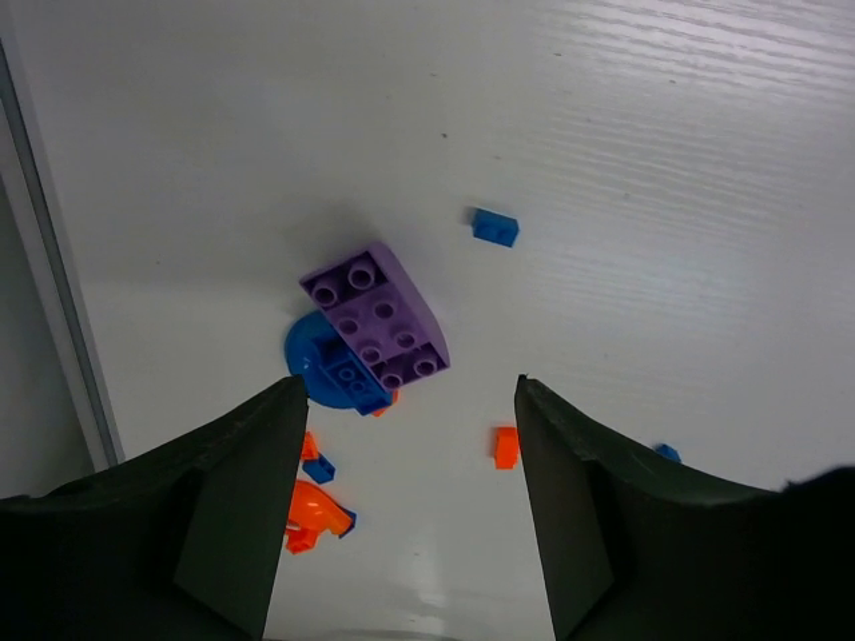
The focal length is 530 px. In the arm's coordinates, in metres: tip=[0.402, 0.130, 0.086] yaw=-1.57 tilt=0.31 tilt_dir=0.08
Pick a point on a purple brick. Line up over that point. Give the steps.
Purple brick: pixel (366, 294)
Spot straight below the gripper: (419, 269)
Offset right in the image ~ -0.019 m
Offset up in the image ~ -0.001 m
Image right, in the arm's axes = (cos(yaw), sin(yaw)) = (cos(-1.57), sin(-1.57)) = (0.001, -1.000)
Image up, in the arm's axes = (-sin(yaw), cos(yaw)) = (1.000, 0.001)
Move = offset right * image right + offset up * image up = -0.019 * (0.001, -1.000) + (-0.001) * (1.000, 0.001) = (-0.001, 0.019) m
New position = tip + move = (0.402, 0.130) + (-0.001, 0.019) = (0.401, 0.149) m
Distance to move = sqrt((-0.001)**2 + 0.019**2) = 0.019 m
Lined up already (within 0.02 m)? 0.019 < 0.02, so yes
